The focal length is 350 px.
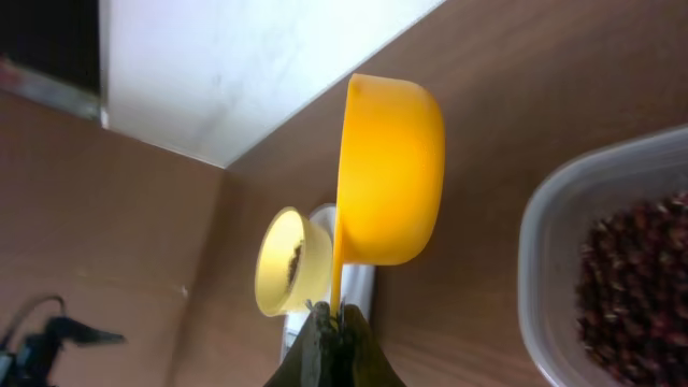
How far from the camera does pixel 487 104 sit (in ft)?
1.066

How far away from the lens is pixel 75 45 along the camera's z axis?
0.853 metres

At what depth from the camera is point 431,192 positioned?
0.375 ft

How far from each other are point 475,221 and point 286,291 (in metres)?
0.244

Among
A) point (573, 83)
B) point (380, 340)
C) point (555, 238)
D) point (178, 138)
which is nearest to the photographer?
point (555, 238)

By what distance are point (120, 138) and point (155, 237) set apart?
1.050ft

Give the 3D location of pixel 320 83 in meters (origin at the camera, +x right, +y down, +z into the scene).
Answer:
(-0.037, -0.203, 0.646)

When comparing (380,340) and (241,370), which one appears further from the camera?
(241,370)

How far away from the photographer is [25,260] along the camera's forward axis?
885 millimetres

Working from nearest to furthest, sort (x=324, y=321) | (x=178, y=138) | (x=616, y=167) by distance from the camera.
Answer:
(x=324, y=321)
(x=616, y=167)
(x=178, y=138)

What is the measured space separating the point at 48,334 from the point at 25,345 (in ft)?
0.071

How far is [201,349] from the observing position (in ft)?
2.630

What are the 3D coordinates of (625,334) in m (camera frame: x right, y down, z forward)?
(0.132, 0.066, 0.161)

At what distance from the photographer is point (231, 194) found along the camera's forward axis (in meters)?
1.009

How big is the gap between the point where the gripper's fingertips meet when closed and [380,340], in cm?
27.6

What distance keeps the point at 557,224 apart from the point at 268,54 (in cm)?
53.9

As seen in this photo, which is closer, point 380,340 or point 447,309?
point 447,309

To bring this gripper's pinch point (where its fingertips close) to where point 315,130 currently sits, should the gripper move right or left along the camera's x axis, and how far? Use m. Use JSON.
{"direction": "left", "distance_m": 0.047}

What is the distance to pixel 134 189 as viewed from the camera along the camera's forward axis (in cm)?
104.1

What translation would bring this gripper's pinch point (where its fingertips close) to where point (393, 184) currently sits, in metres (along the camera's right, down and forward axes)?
(0.017, -0.038, 0.016)

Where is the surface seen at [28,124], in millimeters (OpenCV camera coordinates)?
(-859, -189, 951)

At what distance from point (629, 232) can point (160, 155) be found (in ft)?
3.863

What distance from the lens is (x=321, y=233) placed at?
1.273ft

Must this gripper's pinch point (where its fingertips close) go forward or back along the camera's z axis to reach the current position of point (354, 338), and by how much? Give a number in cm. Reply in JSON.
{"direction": "back", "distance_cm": 2.3}

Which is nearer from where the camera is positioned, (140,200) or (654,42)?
(654,42)

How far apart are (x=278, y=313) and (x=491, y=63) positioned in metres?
0.332

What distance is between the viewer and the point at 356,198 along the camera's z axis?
10.9 cm
